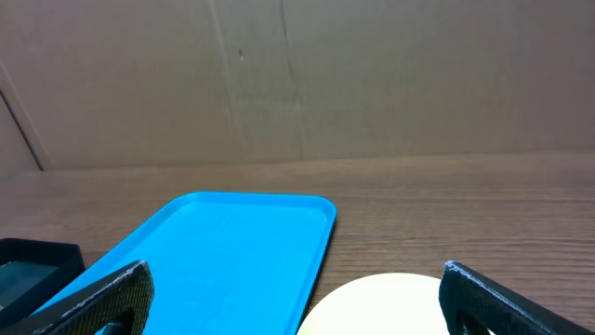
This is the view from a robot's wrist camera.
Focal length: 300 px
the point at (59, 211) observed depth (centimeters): 60.5
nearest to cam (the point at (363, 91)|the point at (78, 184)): point at (363, 91)
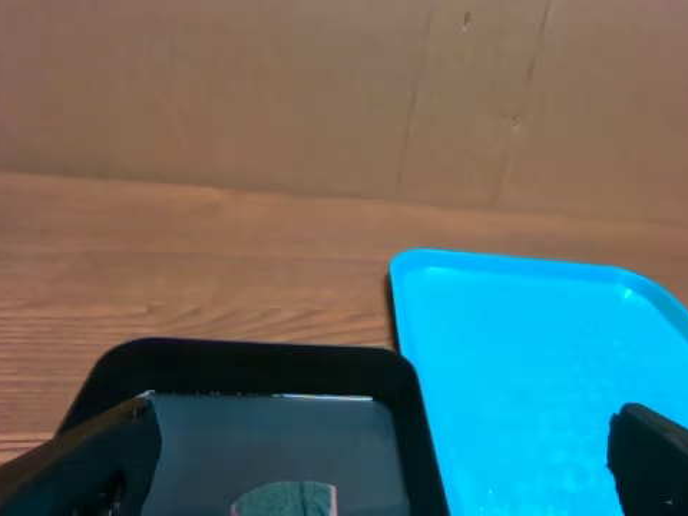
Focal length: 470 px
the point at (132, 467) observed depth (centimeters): 8.9
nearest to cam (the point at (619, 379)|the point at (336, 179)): point at (619, 379)
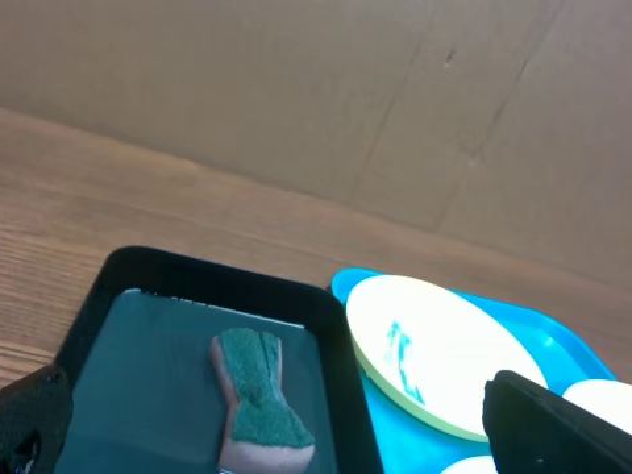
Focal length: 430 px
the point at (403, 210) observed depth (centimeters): 66.0
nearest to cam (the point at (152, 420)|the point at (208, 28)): point at (152, 420)
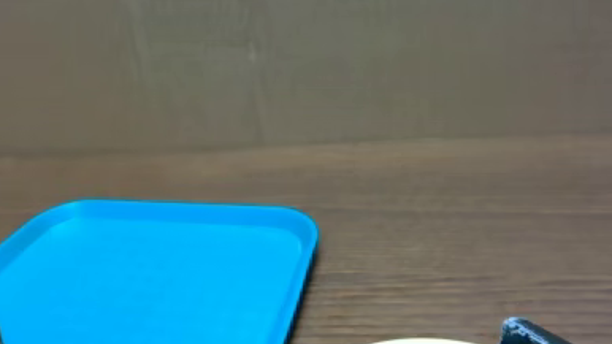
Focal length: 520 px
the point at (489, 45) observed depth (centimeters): 56.4
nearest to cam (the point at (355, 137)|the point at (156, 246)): point at (156, 246)
